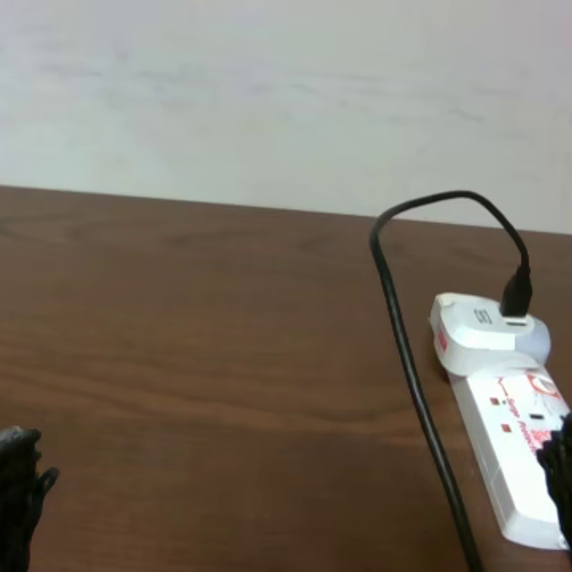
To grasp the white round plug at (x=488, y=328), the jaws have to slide right.
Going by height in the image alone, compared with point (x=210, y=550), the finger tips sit higher.
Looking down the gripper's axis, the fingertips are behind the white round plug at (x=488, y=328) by 8.7 inches.
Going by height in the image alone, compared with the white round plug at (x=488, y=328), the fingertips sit lower.
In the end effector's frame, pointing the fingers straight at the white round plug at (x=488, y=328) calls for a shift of 5.2 inches to the right and 3.7 inches down.
